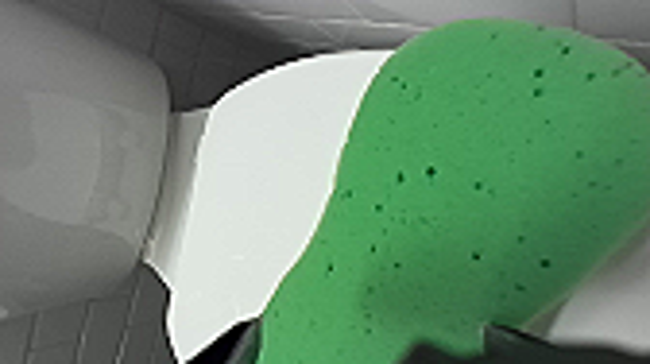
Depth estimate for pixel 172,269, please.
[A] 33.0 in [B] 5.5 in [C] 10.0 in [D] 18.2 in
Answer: D
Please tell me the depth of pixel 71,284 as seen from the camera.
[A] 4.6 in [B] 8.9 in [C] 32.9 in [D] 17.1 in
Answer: D
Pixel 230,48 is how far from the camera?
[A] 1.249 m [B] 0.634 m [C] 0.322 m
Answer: B
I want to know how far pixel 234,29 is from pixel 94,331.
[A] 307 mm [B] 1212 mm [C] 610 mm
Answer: C
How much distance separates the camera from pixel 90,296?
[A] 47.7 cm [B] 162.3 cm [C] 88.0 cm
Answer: A
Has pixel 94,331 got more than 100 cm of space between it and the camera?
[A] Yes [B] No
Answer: B
